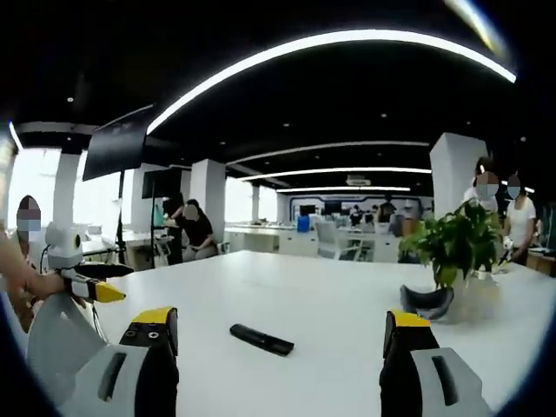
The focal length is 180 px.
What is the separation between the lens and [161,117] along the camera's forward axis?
72.74 inches

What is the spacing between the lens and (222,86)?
1.72m

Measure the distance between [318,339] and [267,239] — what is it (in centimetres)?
291.6

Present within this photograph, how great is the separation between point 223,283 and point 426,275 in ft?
3.13

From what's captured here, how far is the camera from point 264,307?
1.663 ft

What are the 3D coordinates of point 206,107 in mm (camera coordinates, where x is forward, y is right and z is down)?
(2095, -1031, -1644)

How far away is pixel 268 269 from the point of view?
0.92 m

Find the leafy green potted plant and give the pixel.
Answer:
(455, 246)

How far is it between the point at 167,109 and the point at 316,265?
8.098ft

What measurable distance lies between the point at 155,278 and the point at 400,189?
5610 mm

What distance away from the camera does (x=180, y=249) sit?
2.26m

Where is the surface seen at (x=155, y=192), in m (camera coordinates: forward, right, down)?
(1.657, -1.348, -0.327)

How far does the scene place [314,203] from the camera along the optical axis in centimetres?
513.6

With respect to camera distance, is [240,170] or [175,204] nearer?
[175,204]

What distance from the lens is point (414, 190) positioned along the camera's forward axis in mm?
4116

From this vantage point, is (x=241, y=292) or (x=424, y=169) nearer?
(x=241, y=292)

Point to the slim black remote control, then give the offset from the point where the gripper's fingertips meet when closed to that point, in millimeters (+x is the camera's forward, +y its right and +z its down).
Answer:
(261,339), offset (195, -46, 186)

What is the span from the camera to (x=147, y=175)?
165.3 centimetres

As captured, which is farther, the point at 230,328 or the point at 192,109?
the point at 192,109
